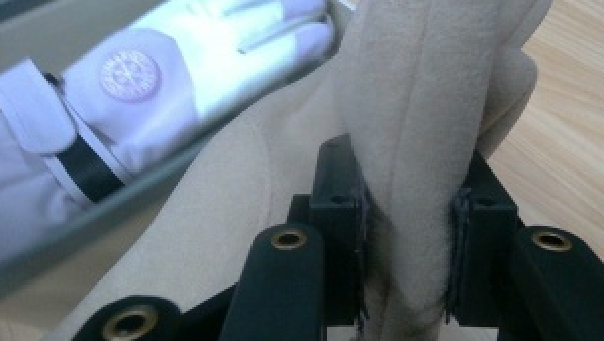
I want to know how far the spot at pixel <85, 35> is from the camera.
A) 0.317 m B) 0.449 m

A) 0.317 m

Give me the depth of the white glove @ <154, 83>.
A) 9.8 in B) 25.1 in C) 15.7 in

A) 9.8 in

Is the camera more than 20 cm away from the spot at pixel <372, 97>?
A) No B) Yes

A) No

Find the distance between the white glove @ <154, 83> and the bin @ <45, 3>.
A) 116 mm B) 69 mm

A) 116 mm

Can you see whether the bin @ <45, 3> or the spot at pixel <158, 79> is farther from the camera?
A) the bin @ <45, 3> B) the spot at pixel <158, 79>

A) the bin @ <45, 3>

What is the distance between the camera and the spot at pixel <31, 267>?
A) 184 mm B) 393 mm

A) 184 mm

